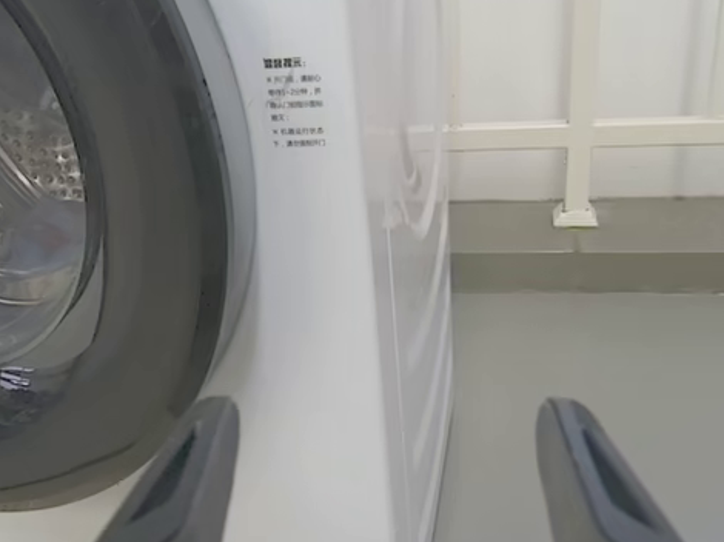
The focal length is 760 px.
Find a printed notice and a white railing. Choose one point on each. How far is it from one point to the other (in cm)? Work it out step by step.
Printed notice: pixel (298, 131), depth ≈ 39.2 cm
White railing: pixel (572, 134), depth ≈ 113.2 cm
Offset in the image plane ≈ 38.0 cm
Depth offset = 113.2 − 39.2 = 74.0 cm
Straight-line distance = √(offset in the image plane² + depth offset²) = √(38.0² + 74.0²) = 83.2 cm
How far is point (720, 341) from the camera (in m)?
1.031
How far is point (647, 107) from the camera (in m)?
1.155
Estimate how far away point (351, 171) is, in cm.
39.6
